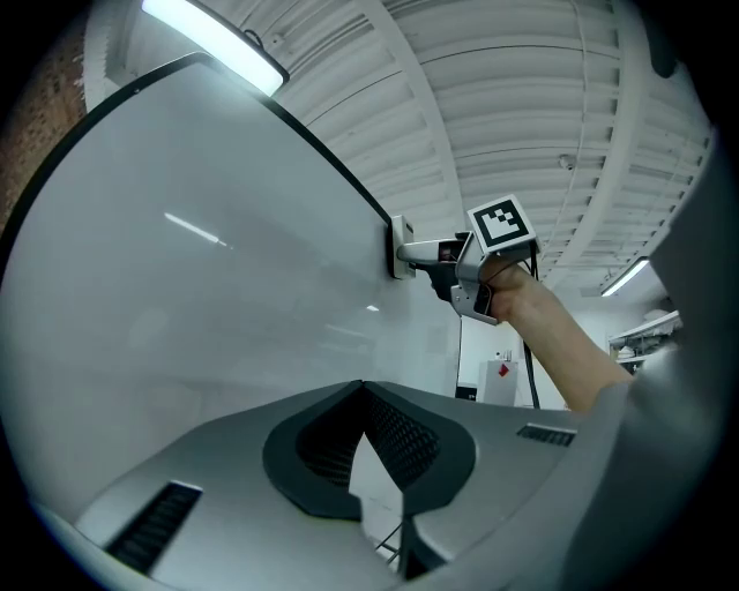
**Question:** How far into the scene is the eraser at <398, 230>, counting from the camera (meters)?
**Answer:** Somewhere near 0.300 m.

**Question:** Checking: how far is point <295, 251> from the eraser at <398, 230> (meters)?
**Answer:** Approximately 0.188 m.

**Question:** Please tell me the depth of point <388, 252> as seen from the camera. (Unit: meters)
**Answer:** Its depth is about 0.338 m.

**Question:** Point <295, 251> is how far from the camera (meters)?
**Answer:** Close to 0.190 m.

